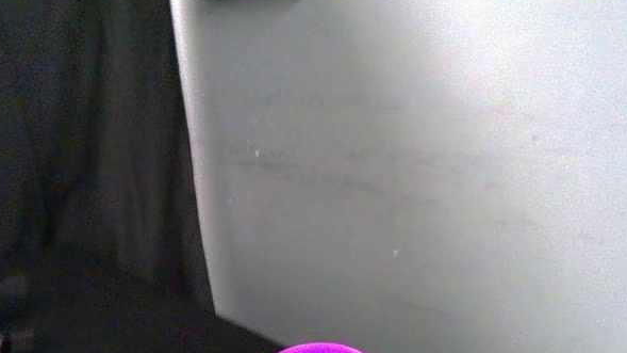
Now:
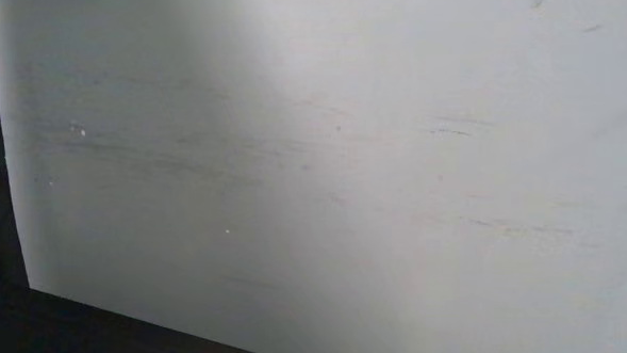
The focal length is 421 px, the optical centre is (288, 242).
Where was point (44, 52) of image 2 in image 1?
[225, 80]
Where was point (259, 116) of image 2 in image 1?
[434, 129]
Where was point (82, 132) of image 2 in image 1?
[256, 152]
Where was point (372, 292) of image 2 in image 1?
[574, 335]
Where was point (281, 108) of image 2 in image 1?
[461, 118]
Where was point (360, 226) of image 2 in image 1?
[561, 255]
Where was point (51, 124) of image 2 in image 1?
[230, 145]
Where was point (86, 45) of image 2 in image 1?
[260, 69]
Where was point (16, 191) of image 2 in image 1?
[202, 206]
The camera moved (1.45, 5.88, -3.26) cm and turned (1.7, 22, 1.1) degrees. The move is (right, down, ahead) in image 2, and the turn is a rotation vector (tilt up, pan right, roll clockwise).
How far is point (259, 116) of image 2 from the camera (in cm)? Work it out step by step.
Same point in image 1: (434, 129)
Lens distortion: small
Without the rotation = (434, 129) rotated by (-1.7, -22, -1.1) degrees = (265, 147)
Disparity in y = 147 - 116 = 31 px
Pixels from centre = 147 - 242 = -95 px
Depth = (focal length * move down - pixels from centre * move ahead) / disparity = (421 * 5.88 - (-95) * (-3.26)) / 31 = (2475.48 - 309.7) / 31 = 2165.78 / 31 = 69.9 cm
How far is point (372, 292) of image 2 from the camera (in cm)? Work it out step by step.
Same point in image 1: (574, 335)
Lens distortion: small
Without the rotation = (574, 335) rotated by (-1.7, -22, -1.1) degrees = (381, 330)
Disparity in y = 330 - 292 = 38 px
Pixels from centre = 330 - 242 = 88 px
Depth = (focal length * move down - pixels from centre * move ahead) / disparity = (421 * 5.88 - 88 * (-3.26)) / 38 = (2475.48 - (-286.88)) / 38 = 2762.36 / 38 = 72.7 cm
